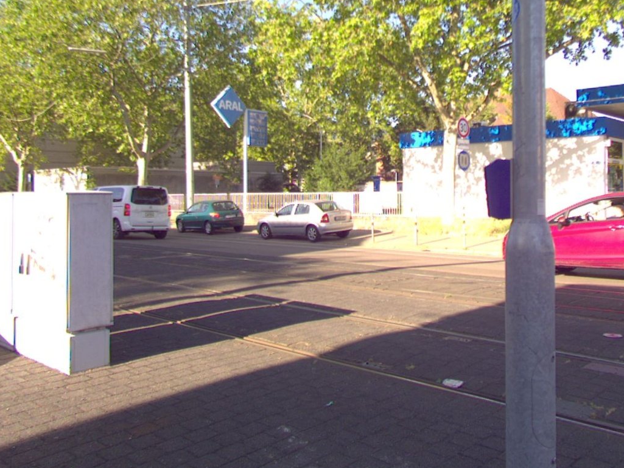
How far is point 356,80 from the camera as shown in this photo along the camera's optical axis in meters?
22.1

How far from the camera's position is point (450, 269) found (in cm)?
1142

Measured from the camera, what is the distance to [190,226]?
27.4 metres

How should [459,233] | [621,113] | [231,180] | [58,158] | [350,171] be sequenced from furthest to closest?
1. [58,158]
2. [231,180]
3. [350,171]
4. [621,113]
5. [459,233]

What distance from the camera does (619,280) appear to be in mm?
9741

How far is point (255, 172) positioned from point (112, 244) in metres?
53.3

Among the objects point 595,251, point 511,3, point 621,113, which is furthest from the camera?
point 621,113

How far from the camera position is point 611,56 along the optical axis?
63.6 feet

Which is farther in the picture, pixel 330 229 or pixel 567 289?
pixel 330 229

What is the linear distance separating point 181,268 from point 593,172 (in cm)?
1663

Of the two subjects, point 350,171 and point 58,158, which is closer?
point 350,171

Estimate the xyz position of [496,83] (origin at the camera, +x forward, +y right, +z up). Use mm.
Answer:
(19186, 6063, 4791)

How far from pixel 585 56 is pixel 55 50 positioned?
81.4 feet

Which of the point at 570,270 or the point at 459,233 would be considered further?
the point at 459,233

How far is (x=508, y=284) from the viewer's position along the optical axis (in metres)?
8.96

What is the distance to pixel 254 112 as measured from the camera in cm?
3196

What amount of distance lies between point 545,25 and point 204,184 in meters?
52.9

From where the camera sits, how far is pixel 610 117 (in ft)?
71.1

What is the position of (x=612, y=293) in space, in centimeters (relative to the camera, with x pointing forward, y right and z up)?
(795, 406, -79)

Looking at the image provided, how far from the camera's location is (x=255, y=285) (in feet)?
31.3

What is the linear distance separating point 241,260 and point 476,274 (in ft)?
17.5

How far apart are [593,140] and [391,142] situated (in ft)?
163

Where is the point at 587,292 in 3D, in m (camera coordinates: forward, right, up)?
(8.20, 3.83, -0.79)
